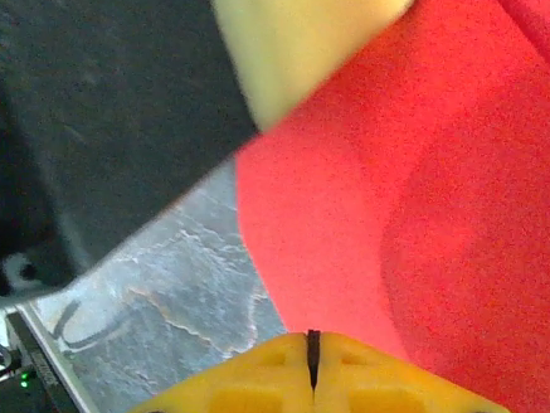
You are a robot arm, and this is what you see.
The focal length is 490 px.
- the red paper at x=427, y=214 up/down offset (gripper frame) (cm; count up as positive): 2.6
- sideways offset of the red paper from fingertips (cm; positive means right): 2.0
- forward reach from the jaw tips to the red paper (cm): 1.0
